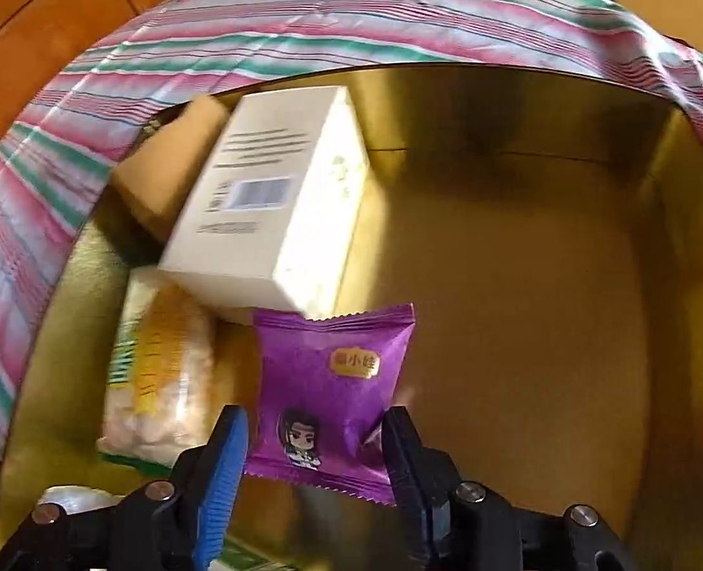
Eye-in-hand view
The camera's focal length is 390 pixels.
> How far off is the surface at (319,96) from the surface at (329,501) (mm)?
It comes to 158mm.
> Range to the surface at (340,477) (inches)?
It's 4in away.
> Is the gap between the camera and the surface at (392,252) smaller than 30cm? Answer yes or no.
Yes.
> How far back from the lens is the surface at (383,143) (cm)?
Looks like 19cm.
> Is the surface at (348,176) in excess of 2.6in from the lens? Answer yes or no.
Yes.
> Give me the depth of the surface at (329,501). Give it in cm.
Somewhere near 13cm.
